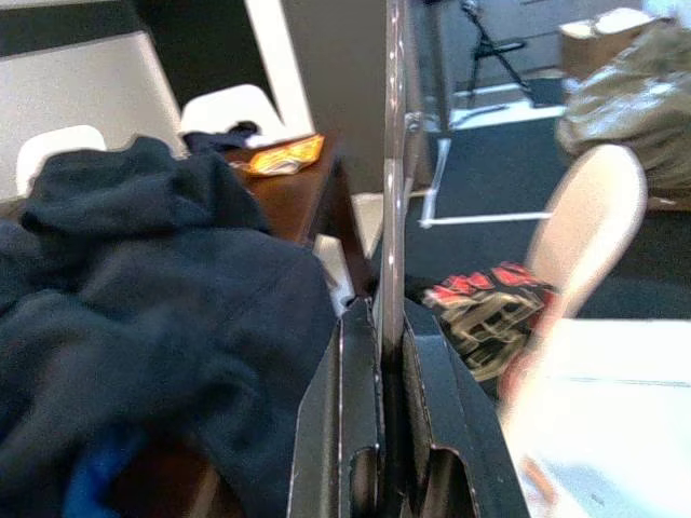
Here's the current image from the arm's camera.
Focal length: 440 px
3D dist pixel (389,365) to pixel (119,169): 0.367 m.
distance from camera to pixel (119,169): 0.374 m.
pixel (358,274) vs pixel (421,453) closest: Pixel (421,453).
measured depth of pixel (507,307): 0.420 m.
pixel (421,453)–pixel (507,307) distance: 0.382 m.
lens-to-pixel (388,354) distance: 0.084 m.
pixel (389,365) depth estimate: 0.083 m.
real distance pixel (388,354) to pixel (259,123): 1.295 m.
